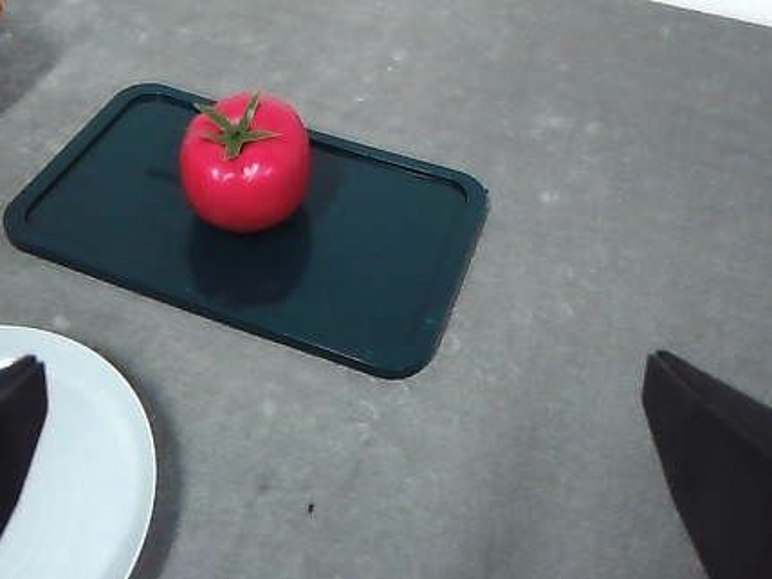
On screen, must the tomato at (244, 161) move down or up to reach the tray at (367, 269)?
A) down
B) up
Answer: A
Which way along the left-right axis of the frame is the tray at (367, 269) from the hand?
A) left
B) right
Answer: B
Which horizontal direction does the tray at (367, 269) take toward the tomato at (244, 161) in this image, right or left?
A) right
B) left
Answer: B
